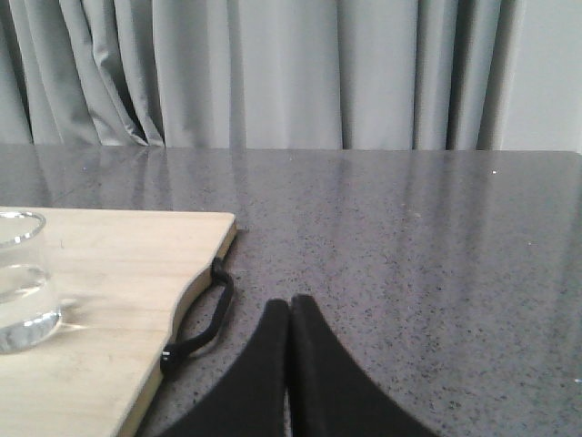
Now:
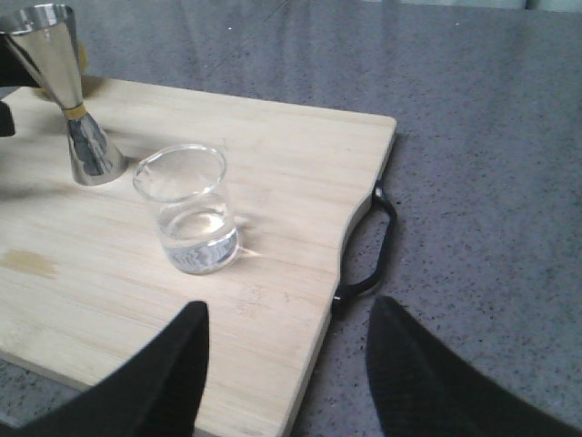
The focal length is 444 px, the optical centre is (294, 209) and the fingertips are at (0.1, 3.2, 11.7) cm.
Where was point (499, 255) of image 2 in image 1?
[326, 305]
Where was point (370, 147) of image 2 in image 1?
[210, 234]
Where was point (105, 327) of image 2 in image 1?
out of view
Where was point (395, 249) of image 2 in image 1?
[233, 314]
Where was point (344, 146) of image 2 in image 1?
[185, 235]
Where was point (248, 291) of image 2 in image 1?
[67, 359]
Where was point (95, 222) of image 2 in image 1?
out of view
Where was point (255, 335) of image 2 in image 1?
[69, 396]
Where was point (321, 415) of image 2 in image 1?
out of view
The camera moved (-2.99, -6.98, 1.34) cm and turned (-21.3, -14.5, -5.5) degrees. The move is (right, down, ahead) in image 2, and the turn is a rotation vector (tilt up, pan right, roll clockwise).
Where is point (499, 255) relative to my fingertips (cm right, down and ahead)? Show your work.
Match in image 1: (326, 305)
Lens distortion: small
Corrected for the turn = (326, 305) rotated by (21.3, 14.5, 5.5) degrees = (442, 146)
Disparity in y = 146 - 255 = -109 px
Pixels from centre = 146 - 209 = -63 px
Depth = (focal length * move down - pixels from centre * move ahead) / disparity = (444 * (-6.98) - (-63) * 1.34) / (-109) = (-3099.12 - (-84.42)) / (-109) = -3014.7 / (-109) = 27.7 cm
Right of the camera = (x - centre x) * depth / focal length = (499 - 294) * 27.7 / 444 = 12.8 cm
Down from the camera = (y - centre y) * depth / focal length = (255 - 209) * 27.7 / 444 = 2.9 cm
From the fingertips = (right, down, depth) - fingertips = (12.8, 2.9, 27.7) - (0.1, 3.2, 11.7) = (12.7, -0.3, 16.0) cm
Would the fingertips close on that exact spot? no
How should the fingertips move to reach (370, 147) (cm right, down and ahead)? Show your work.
Match in image 1: (210, 234)
Lens distortion: small
Corrected for the turn = (210, 234) rotated by (21.3, 14.5, 5.5) degrees = (329, 61)
Disparity in y = 61 - 147 = -86 px
Pixels from centre = 61 - 209 = -148 px
Depth = (focal length * move down - pixels from centre * move ahead) / disparity = (444 * (-6.98) - (-148) * 1.34) / (-86) = (-3099.12 - (-198.32)) / (-86) = -2900.8 / (-86) = 33.7 cm
Right of the camera = (x - centre x) * depth / focal length = (370 - 294) * 33.7 / 444 = 5.8 cm
Down from the camera = (y - centre y) * depth / focal length = (147 - 209) * 33.7 / 444 = -4.7 cm
From the fingertips = (right, down, depth) - fingertips = (5.8, -4.7, 33.7) - (0.1, 3.2, 11.7) = (5.7, -7.9, 22.0) cm
Would the fingertips close on that exact spot? no
